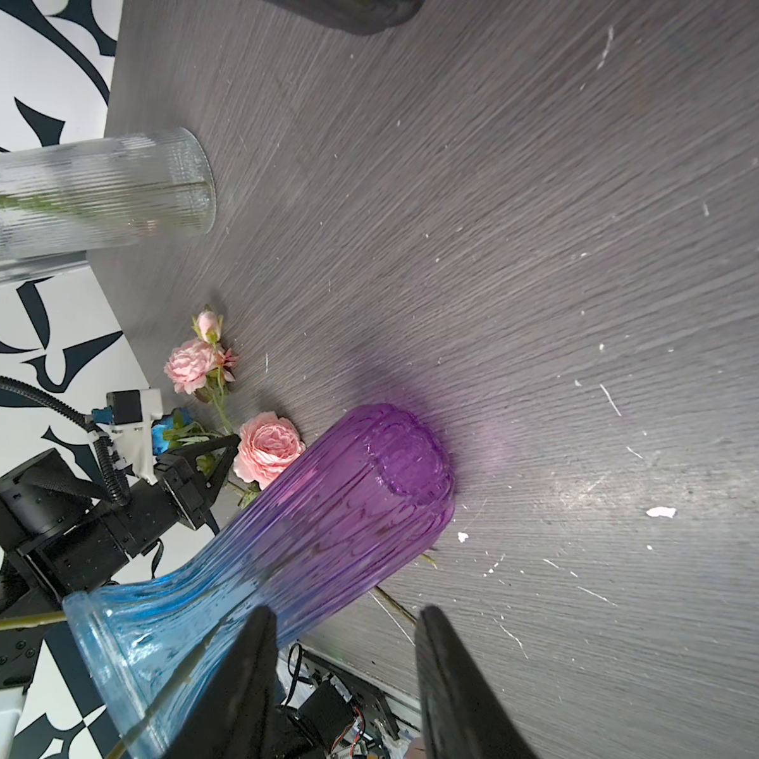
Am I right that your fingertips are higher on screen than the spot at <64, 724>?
yes
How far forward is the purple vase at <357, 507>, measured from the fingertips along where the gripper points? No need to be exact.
approximately 0.14 m
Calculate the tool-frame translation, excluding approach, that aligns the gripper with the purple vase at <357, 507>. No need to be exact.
0.01 m to the right / 0.09 m down
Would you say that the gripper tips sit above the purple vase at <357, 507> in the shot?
no
